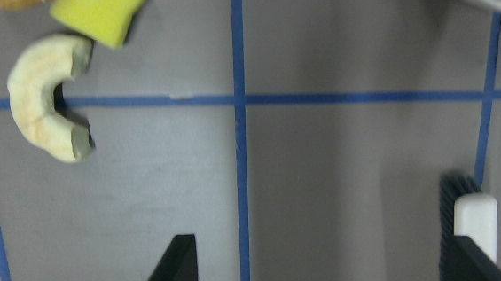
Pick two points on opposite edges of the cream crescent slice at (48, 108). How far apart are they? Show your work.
Actual size ≈ 9.7 cm
Edges: (48, 152), (49, 35)
Size in pixels = √((49 − 48)² + (152 − 35)²) = 117 px
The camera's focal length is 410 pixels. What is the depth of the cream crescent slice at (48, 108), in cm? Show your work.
Distance from the camera = focal length × actual size ÷ size in pixels = 410 × 9.7 ÷ 117 = 34.0 cm
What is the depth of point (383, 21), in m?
0.357
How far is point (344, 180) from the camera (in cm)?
40.1
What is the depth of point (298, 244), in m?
0.419
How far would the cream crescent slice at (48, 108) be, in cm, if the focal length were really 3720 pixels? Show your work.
Distance from the camera = focal length × actual size ÷ size in pixels = 3720 × 9.7 ÷ 117 = 308.4 cm
